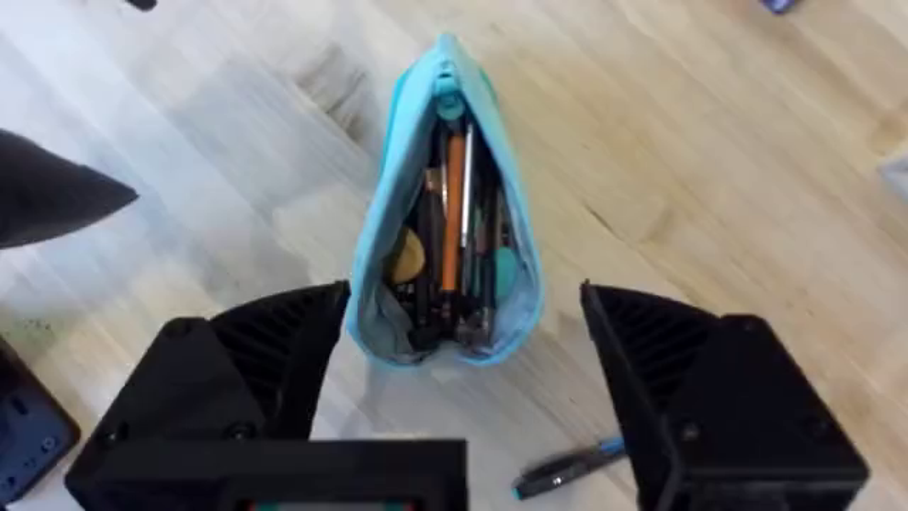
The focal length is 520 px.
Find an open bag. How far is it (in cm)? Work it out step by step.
Position in the image: (372, 263)
Edges: (375, 193), (528, 216)
Size in the image = sqrt((528 - 375)^2 + (216 - 193)^2) = 155 px
True size ≈ 8.9 cm
Depth = focal length * true size / size in the image = 520 * 8.9 / 155 = 29.9 cm
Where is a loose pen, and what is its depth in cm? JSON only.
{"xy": [568, 466], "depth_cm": 36.4}
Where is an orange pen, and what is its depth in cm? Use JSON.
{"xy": [454, 213], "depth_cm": 35.7}
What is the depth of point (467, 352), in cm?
34.5
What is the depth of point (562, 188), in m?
0.402
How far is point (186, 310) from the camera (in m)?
0.389
